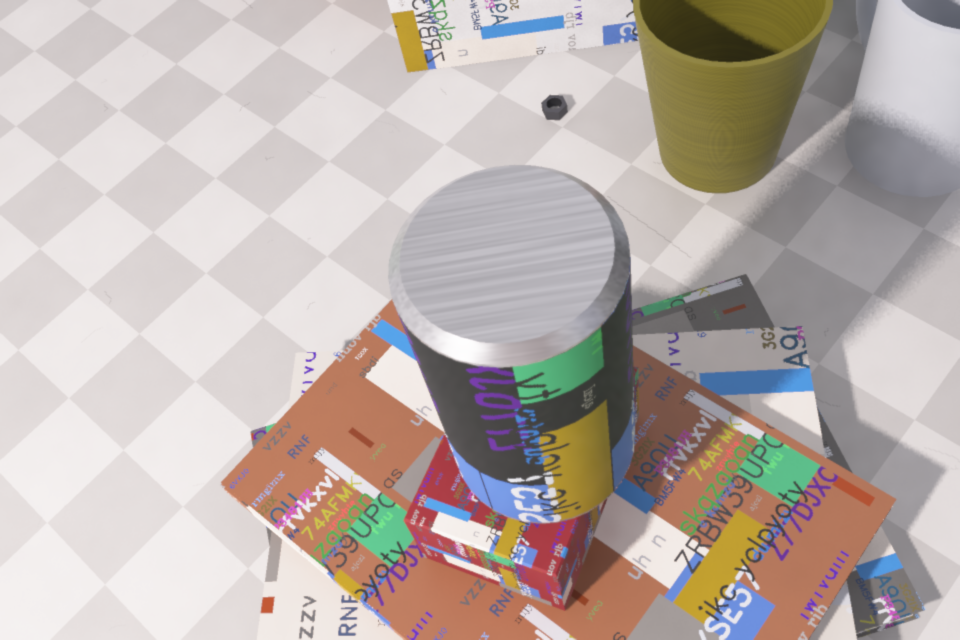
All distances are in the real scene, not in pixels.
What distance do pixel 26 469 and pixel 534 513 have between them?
0.282 m

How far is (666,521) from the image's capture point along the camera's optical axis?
1.289 ft

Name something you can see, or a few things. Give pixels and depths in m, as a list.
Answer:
- can (523, 335): 0.254 m

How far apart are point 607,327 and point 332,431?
8.01 inches

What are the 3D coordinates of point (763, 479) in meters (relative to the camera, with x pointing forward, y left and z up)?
(0.396, -0.112, -0.063)

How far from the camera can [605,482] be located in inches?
13.36

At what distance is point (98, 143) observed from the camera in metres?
0.603

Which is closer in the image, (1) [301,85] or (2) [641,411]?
(2) [641,411]

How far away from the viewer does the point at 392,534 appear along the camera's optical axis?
406 mm

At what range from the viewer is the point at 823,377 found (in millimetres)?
457

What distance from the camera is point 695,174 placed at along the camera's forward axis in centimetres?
50.9

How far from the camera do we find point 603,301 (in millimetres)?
257

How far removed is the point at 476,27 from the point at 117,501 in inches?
12.54

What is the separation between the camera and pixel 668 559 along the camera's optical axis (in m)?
0.385

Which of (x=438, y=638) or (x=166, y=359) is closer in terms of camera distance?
(x=438, y=638)

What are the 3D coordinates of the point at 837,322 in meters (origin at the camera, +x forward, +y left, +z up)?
(0.470, -0.168, -0.001)

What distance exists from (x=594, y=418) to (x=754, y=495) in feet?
0.424

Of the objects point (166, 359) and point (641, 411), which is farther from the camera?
point (166, 359)
